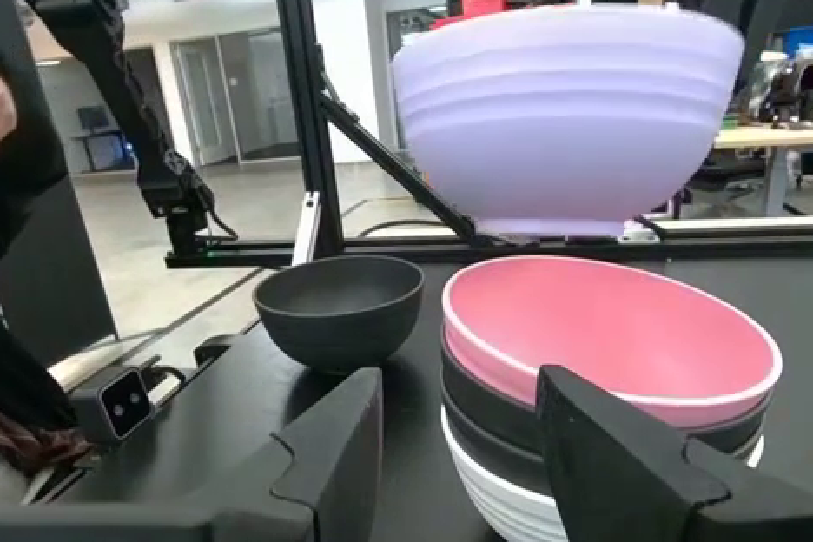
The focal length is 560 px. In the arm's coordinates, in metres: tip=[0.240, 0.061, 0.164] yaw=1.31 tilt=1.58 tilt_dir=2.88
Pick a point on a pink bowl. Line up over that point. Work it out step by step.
Pink bowl: at (596, 317)
Where the gripper would land: below the picture
Gap right in the picture ≈ 0.092 m
Gap up in the picture ≈ 0.203 m
Picture right, in the arm's axes = (cos(yaw), sin(yaw)) = (cos(1.31), sin(1.31)) = (0.258, 0.966)
Picture up, in the arm's axes = (-sin(yaw), cos(yaw)) = (-0.966, 0.258)
Move = gap right × picture right + gap up × picture up = 0.092 × (0.258, 0.966) + 0.203 × (-0.966, 0.258) = (-0.172, 0.141) m
Target = tip + move = (0.240, 0.061) + (-0.172, 0.141) = (0.068, 0.202) m
Length of the move = √((-0.172)² + 0.141²) = 0.222 m
Lined up before the move (within 0.02 m)? 0.222 ≥ 0.02, so no
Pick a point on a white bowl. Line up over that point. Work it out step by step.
White bowl: at (518, 513)
Where the gripper would land: below the picture
Gap right in the picture ≈ 0.024 m
Gap up in the picture ≈ 0.091 m
Picture right, in the arm's axes = (cos(yaw), sin(yaw)) = (cos(1.31), sin(1.31)) = (0.258, 0.966)
Picture up, in the arm's axes = (-sin(yaw), cos(yaw)) = (-0.966, 0.258)
Move = gap right × picture right + gap up × picture up = 0.024 × (0.258, 0.966) + 0.091 × (-0.966, 0.258) = (-0.082, 0.047) m
Target = tip + move = (0.240, 0.061) + (-0.082, 0.047) = (0.158, 0.108) m
Length of the move = √((-0.082)² + 0.047²) = 0.095 m
Lined up before the move (within 0.02 m)? 0.095 ≥ 0.02, so no
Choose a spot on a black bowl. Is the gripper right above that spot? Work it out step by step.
Black bowl: at (350, 289)
Where the gripper would land: below the picture
Gap right in the picture ≈ -0.078 m
Gap up in the picture ≈ 0.419 m
Picture right, in the arm's axes = (cos(yaw), sin(yaw)) = (cos(1.31), sin(1.31)) = (0.258, 0.966)
Picture up, in the arm's axes = (-sin(yaw), cos(yaw)) = (-0.966, 0.258)
Move = gap right × picture right + gap up × picture up = -0.078 × (0.258, 0.966) + 0.419 × (-0.966, 0.258) = (-0.425, 0.033) m
Target = tip + move = (0.240, 0.061) + (-0.425, 0.033) = (-0.185, 0.094) m
Length of the move = √((-0.425)² + 0.033²) = 0.426 m
Lined up (within 0.02 m)? 0.426 ≥ 0.02, so no
